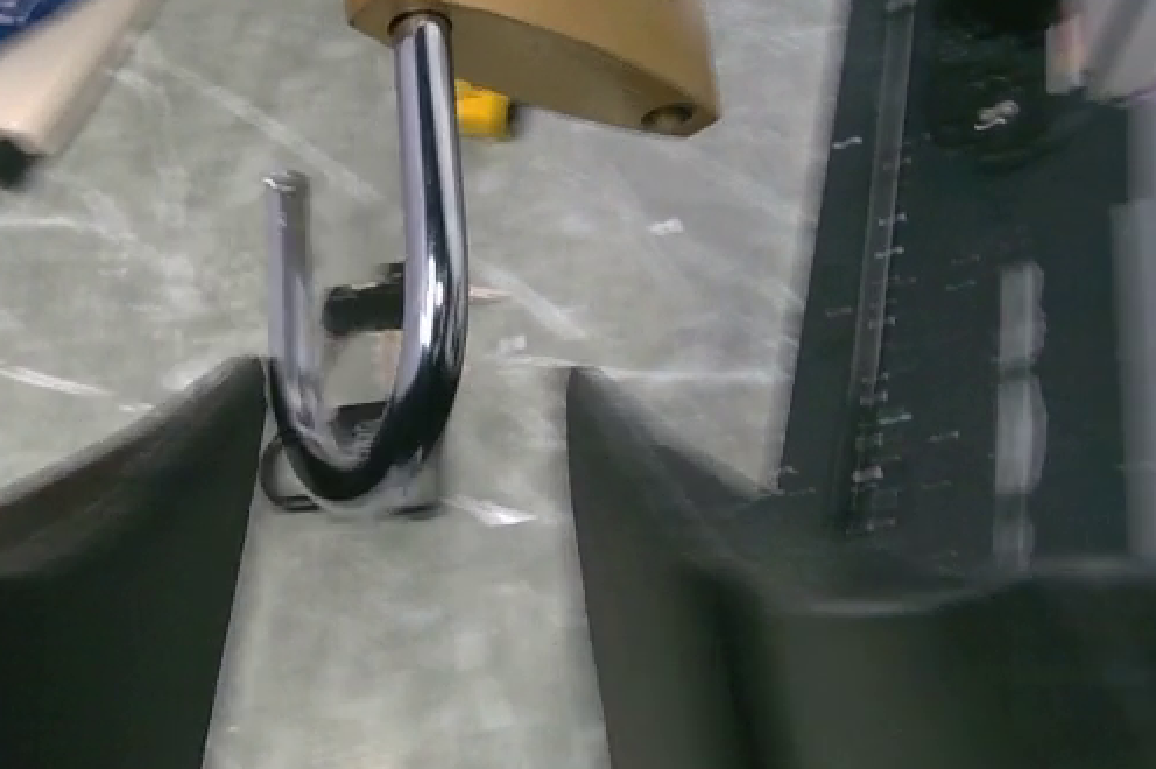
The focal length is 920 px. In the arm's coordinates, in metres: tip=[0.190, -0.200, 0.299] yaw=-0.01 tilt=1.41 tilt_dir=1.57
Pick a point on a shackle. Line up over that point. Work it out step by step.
Shackle: at (409, 297)
Where the gripper would land: (503, 649)
Offset right in the picture ≈ 0.005 m, after correcting for the viewing angle (in raw pixels, the point is left of the landing spot)
Offset up in the picture ≈ -0.007 m, after correcting for the viewing angle (in raw pixels, the point is above the landing spot)
Picture right, in the arm's axes = (cos(yaw), sin(yaw)) = (cos(-0.01), sin(-0.01)) = (1.000, -0.010)
Picture up, in the arm's axes = (-sin(yaw), cos(yaw)) = (0.010, 1.000)
Move = offset right × picture right + offset up × picture up = 0.005 × (1.000, -0.010) + (-0.007) × (0.010, 1.000) = (0.005, -0.007) m
Goal = tip + move = (0.190, -0.200) + (0.005, -0.007) = (0.195, -0.207) m
Length of the move = √(0.005² + (-0.007)²) = 0.009 m
Lined up before the move (within 0.02 m)? 0.009 < 0.02, so yes
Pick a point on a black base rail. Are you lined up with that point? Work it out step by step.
Black base rail: at (921, 250)
Where the gripper would land: (503, 649)
Offset right in the picture ≈ 0.220 m
Offset up in the picture ≈ 0.190 m
Picture right, in the arm's axes = (cos(yaw), sin(yaw)) = (cos(-0.01), sin(-0.01)) = (1.000, -0.010)
Picture up, in the arm's axes = (-sin(yaw), cos(yaw)) = (0.010, 1.000)
Move = offset right × picture right + offset up × picture up = 0.220 × (1.000, -0.010) + 0.190 × (0.010, 1.000) = (0.222, 0.188) m
Goal = tip + move = (0.190, -0.200) + (0.222, 0.188) = (0.412, -0.012) m
Length of the move = √(0.222² + 0.188²) = 0.291 m
Lined up (within 0.02 m)? 0.291 ≥ 0.02, so no
